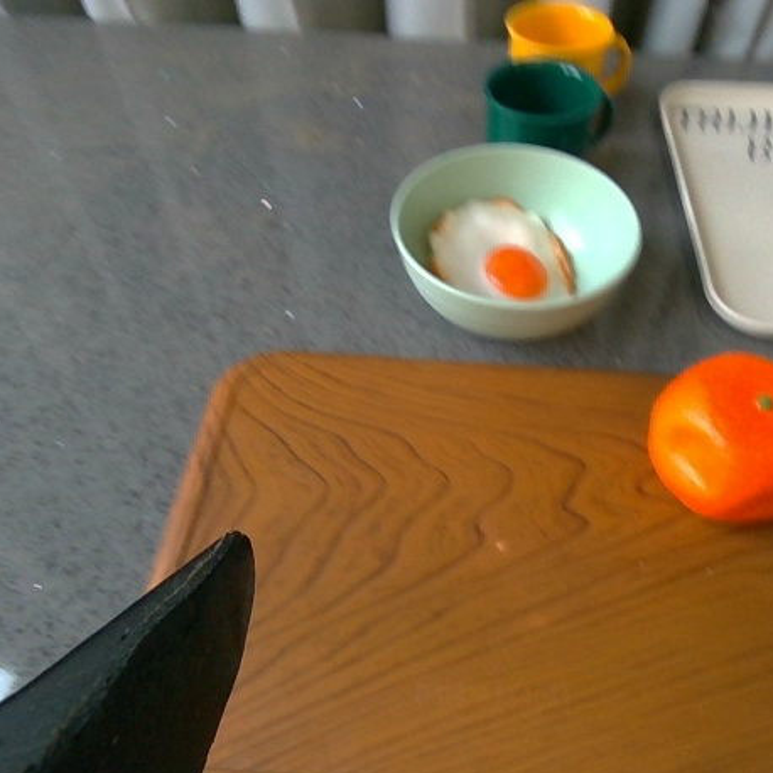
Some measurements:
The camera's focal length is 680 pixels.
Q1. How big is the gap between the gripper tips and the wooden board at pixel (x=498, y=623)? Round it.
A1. 18 cm

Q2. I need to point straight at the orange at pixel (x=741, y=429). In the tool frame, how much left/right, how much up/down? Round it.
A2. right: 10 cm, then down: 7 cm

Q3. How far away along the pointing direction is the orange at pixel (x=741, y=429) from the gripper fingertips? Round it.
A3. 15 cm

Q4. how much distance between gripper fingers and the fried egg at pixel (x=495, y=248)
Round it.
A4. 30 cm

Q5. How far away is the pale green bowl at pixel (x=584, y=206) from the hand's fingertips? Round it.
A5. 33 cm

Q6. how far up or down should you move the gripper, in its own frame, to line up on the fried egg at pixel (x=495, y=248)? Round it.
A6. down: 4 cm

